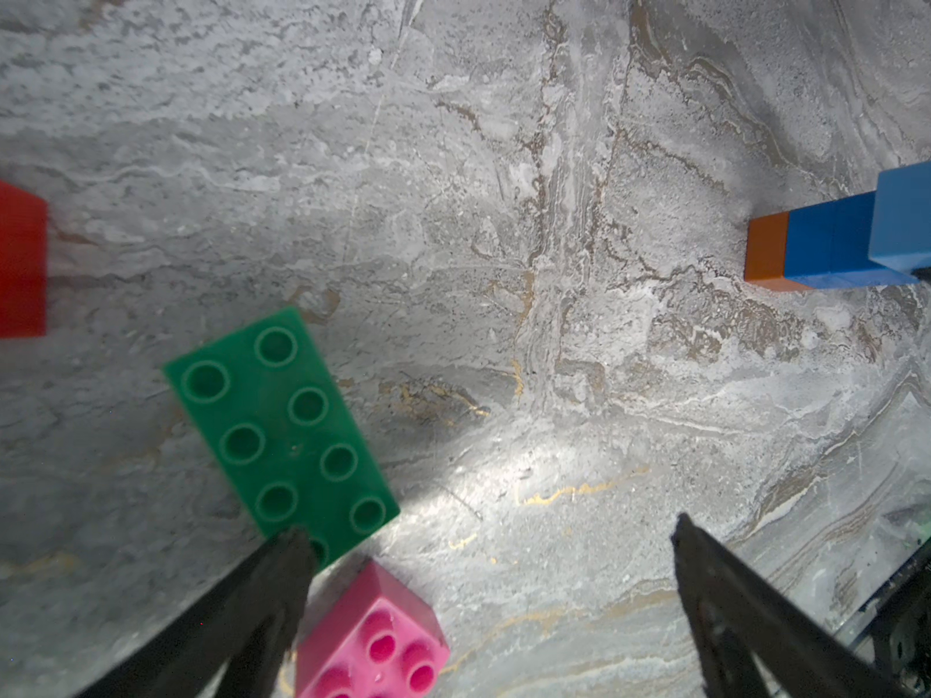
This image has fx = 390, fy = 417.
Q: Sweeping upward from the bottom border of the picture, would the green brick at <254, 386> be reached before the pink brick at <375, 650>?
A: No
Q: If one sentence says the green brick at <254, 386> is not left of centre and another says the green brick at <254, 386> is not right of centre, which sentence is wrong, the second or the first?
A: The first
